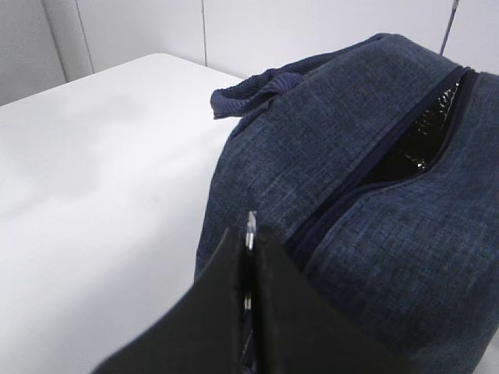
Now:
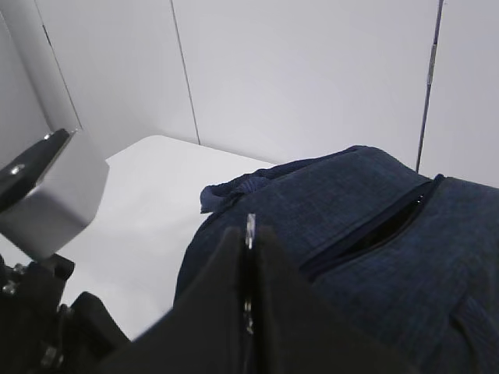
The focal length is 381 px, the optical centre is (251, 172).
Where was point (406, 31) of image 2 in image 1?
out of view
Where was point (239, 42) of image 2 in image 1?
out of view
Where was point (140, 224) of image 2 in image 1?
[140, 126]
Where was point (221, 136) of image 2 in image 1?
[229, 60]
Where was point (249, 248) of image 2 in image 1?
on the gripper
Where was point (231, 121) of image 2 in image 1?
[243, 42]
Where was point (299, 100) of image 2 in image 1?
[317, 22]
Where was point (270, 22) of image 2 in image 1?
out of view
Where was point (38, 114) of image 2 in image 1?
[39, 23]
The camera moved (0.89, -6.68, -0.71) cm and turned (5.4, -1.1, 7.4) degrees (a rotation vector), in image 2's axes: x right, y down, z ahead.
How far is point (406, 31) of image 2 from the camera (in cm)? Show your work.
Same point in image 1: out of view, so can't triangulate
Estimated depth ~ 45.4 cm
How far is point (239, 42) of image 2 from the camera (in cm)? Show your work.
Same point in image 1: out of view, so can't triangulate
Estimated depth ~ 60.6 cm
